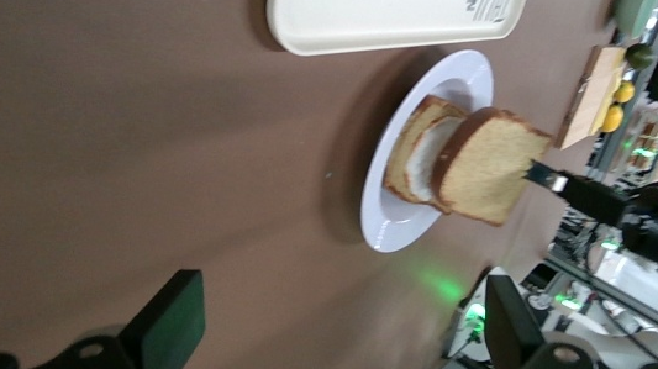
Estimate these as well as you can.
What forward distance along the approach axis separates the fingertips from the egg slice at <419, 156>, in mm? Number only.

297

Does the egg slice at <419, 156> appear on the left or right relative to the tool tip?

right

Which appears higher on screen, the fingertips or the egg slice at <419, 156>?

the egg slice at <419, 156>

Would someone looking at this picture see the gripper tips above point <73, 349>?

yes

